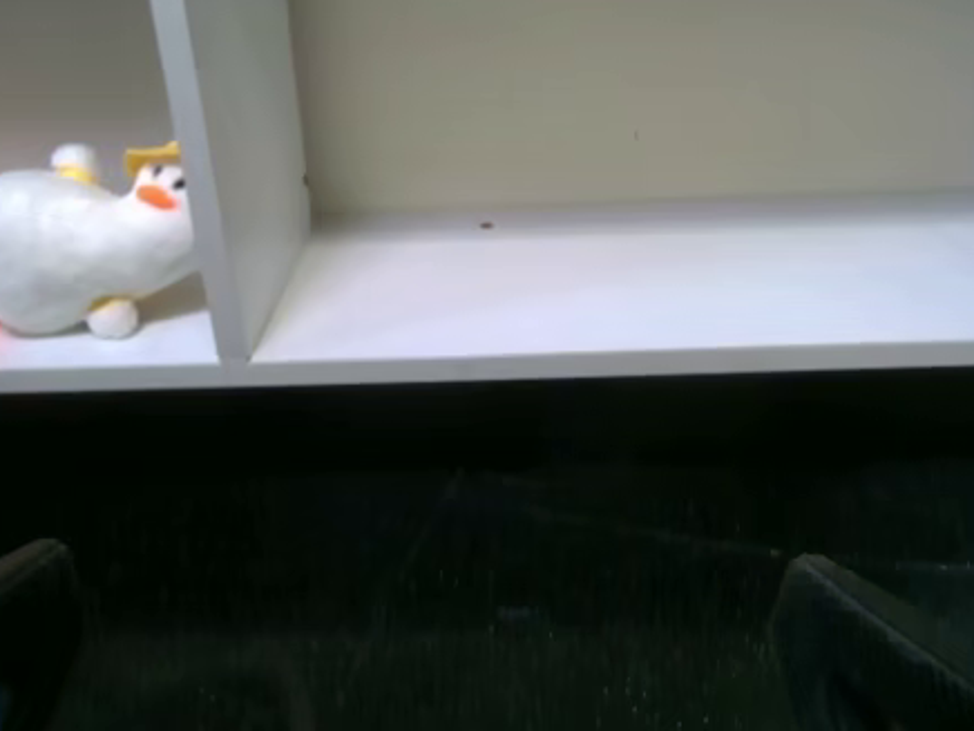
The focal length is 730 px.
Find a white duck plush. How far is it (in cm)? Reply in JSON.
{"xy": [70, 249], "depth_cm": 32.3}
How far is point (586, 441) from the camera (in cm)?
41.2
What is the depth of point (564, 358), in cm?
31.4
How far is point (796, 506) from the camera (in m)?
0.354
